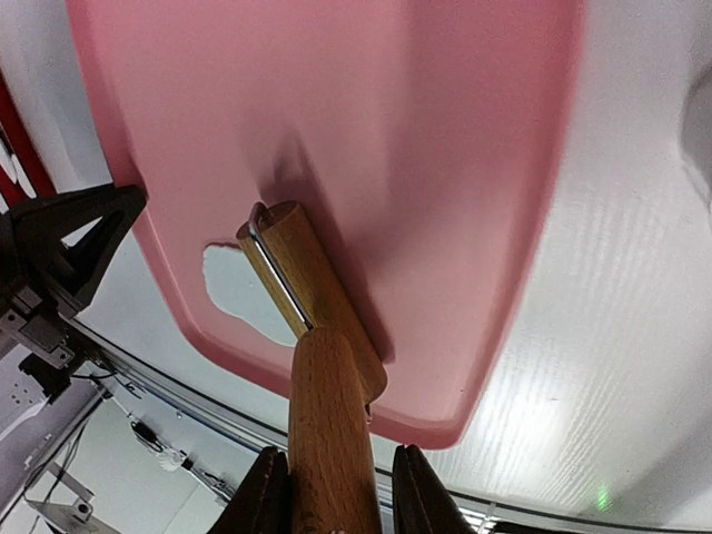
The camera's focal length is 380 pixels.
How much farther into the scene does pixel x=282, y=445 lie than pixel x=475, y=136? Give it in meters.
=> about 0.26 meters
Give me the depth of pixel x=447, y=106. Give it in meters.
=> about 0.11 meters
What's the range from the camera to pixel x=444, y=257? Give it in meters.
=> about 0.14 meters
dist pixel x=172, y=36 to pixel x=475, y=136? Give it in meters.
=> about 0.13 meters
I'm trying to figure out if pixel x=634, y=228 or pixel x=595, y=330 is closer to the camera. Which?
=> pixel x=634, y=228
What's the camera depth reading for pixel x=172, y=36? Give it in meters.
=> about 0.13 meters
